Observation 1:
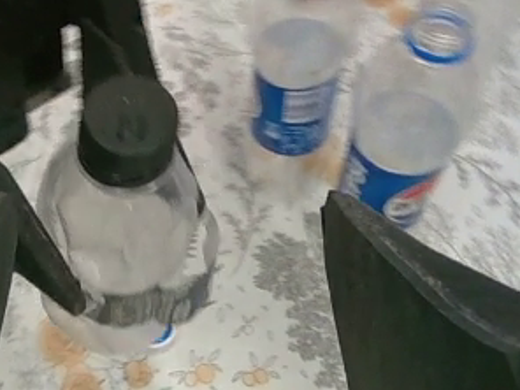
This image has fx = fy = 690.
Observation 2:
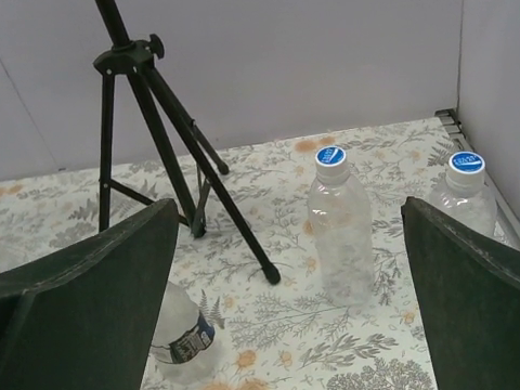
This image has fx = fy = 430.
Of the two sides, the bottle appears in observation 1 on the left.
